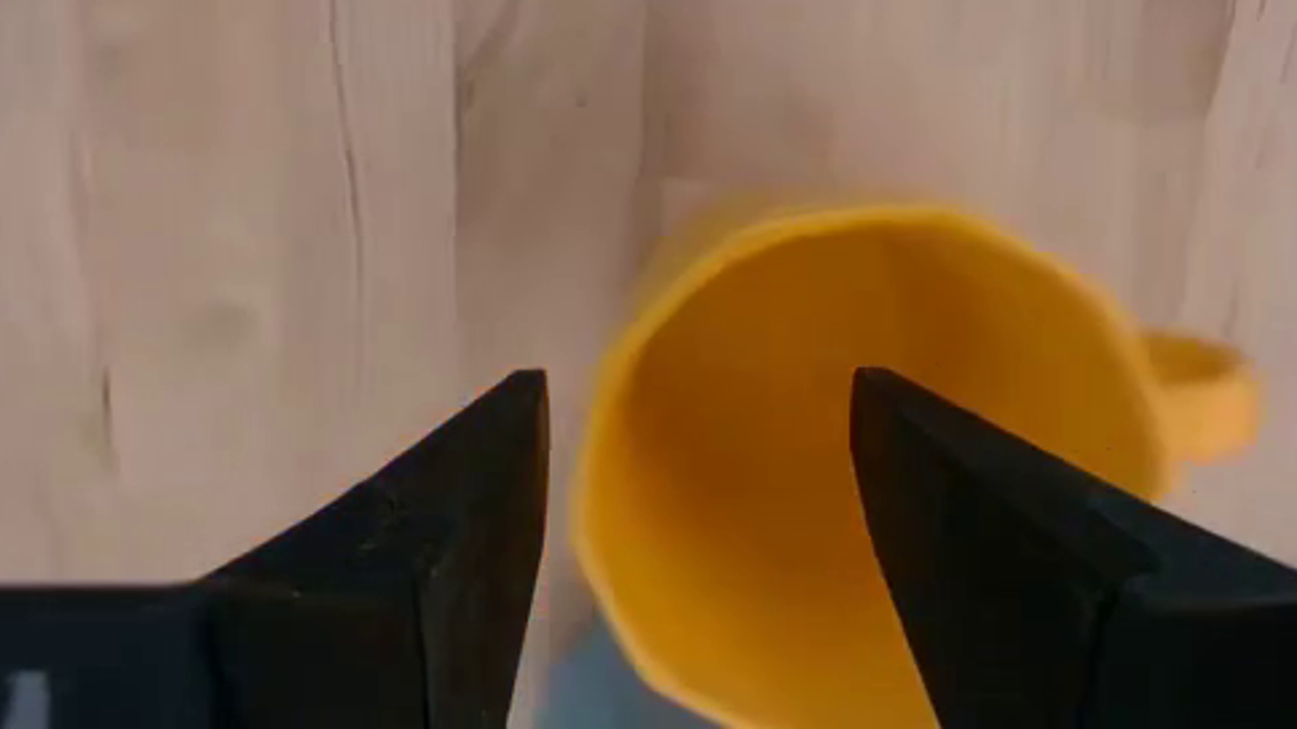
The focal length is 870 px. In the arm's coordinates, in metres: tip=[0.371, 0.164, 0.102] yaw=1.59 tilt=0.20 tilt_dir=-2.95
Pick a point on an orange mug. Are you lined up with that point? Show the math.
Orange mug: at (757, 422)
Going straight down, the gripper lands at: (689, 261)
Gap right in the image: about 0.018 m
Gap up in the image: about -0.044 m
Image right, in the arm's axes = (cos(yaw), sin(yaw)) = (cos(1.59), sin(1.59)) = (-0.019, 1.000)
Image up, in the arm's axes = (-sin(yaw), cos(yaw)) = (-1.000, -0.019)
Move = gap right * image right + gap up * image up = 0.018 * (-0.019, 1.000) + (-0.044) * (-1.000, -0.019) = (0.044, 0.019) m
Target = tip + move = (0.371, 0.164) + (0.044, 0.019) = (0.415, 0.183) m
Length of the move = sqrt(0.044^2 + 0.019^2) = 0.048 m
Lined up (within 0.02 m)? 0.048 >= 0.02, so no
